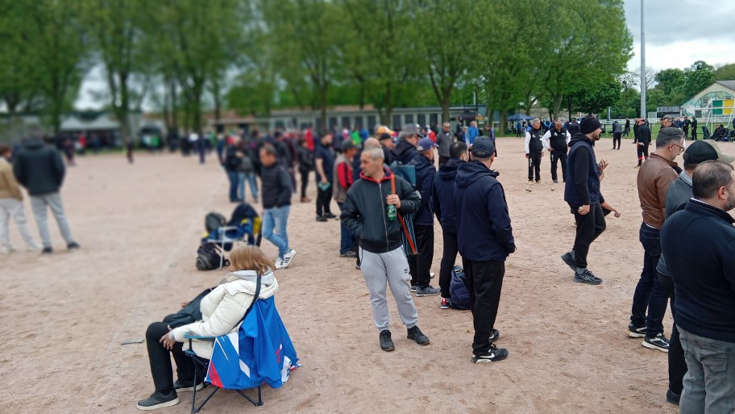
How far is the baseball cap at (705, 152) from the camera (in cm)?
410.0
